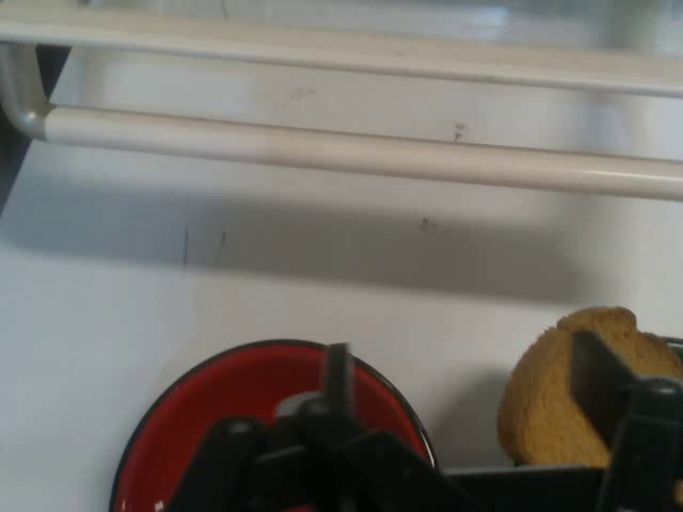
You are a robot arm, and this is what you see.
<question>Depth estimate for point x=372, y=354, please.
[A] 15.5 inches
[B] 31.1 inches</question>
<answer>A</answer>
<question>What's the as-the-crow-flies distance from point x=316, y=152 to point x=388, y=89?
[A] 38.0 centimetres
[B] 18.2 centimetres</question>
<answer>B</answer>
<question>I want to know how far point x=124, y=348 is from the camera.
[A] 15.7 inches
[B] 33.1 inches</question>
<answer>A</answer>
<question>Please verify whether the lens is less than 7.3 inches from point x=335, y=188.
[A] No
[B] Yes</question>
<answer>A</answer>
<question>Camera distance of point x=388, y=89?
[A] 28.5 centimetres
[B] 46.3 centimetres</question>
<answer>B</answer>
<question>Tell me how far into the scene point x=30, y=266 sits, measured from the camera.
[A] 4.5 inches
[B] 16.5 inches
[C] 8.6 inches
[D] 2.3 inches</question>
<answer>B</answer>
